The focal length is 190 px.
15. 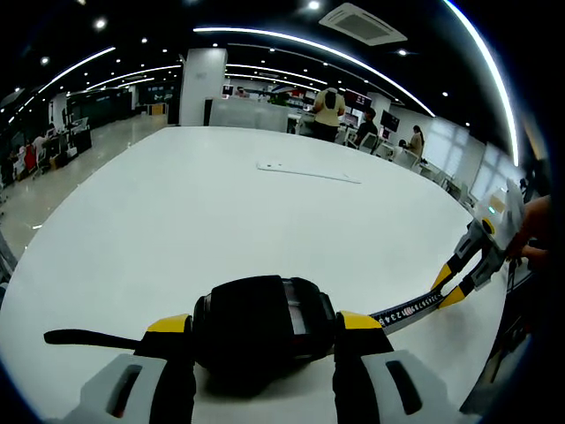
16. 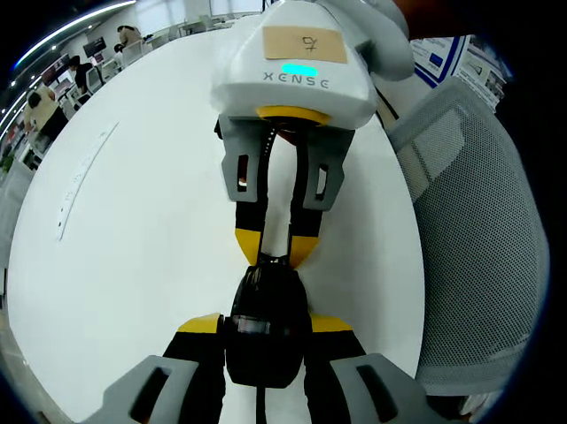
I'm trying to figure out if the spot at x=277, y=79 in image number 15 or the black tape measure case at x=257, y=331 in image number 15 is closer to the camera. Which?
black tape measure case at x=257, y=331 in image number 15
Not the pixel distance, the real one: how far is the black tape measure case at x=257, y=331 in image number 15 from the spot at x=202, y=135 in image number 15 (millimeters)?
742
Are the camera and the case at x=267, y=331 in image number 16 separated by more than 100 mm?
No.
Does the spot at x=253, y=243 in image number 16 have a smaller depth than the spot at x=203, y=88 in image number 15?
Yes.
